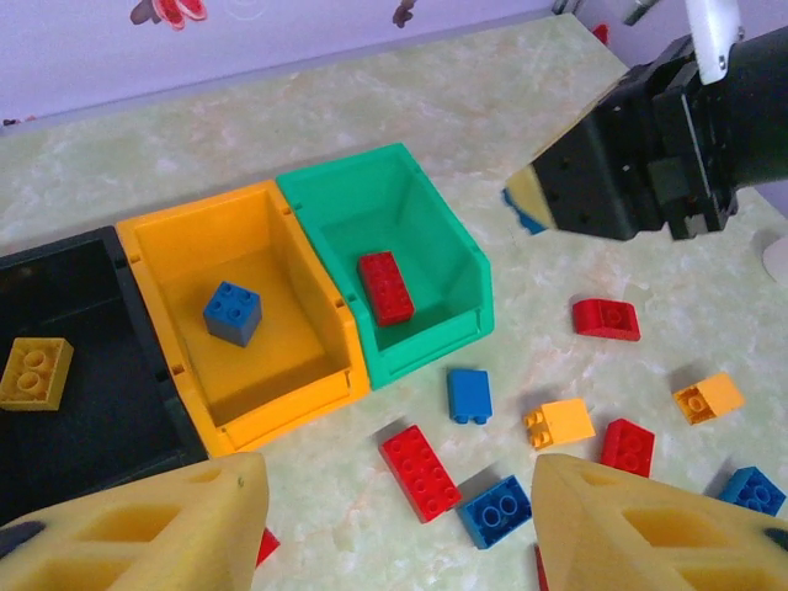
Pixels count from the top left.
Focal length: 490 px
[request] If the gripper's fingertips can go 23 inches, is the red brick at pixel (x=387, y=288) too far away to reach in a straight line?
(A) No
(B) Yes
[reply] A
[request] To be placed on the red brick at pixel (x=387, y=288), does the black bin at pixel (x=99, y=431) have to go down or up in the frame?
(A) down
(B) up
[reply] B
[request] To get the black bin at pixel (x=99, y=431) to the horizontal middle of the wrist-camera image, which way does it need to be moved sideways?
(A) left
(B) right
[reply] B
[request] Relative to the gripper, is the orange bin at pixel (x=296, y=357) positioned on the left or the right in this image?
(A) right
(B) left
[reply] B
